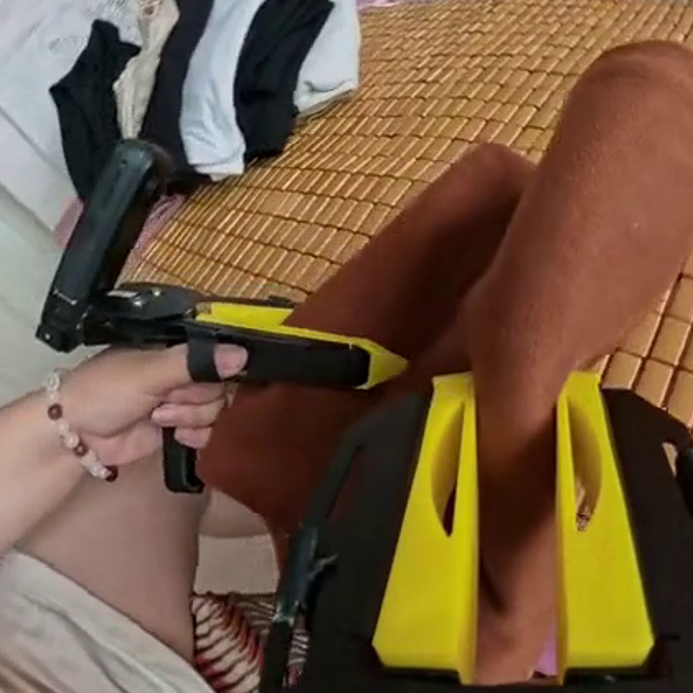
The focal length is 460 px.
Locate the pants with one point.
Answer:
[609, 190]

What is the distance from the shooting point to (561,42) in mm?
554

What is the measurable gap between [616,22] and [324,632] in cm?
82.3

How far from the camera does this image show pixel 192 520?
0.474 meters

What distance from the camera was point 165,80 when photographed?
641mm

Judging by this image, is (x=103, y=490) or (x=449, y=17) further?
(x=449, y=17)

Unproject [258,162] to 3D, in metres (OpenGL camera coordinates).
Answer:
(-0.154, 0.289, -0.732)

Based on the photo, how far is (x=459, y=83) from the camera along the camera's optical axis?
0.596 metres

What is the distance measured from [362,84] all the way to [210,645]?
79.3cm

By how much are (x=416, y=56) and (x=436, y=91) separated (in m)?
0.158

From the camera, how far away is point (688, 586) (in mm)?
50

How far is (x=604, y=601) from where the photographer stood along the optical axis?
5.4 centimetres

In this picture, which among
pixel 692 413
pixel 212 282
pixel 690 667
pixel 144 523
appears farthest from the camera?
pixel 212 282

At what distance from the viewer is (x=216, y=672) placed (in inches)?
13.73

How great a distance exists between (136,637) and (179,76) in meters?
0.701

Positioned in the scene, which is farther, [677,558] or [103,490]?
[103,490]

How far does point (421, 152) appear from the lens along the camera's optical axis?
537mm

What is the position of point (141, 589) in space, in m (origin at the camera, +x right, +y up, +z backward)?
(-0.191, -0.198, -0.364)
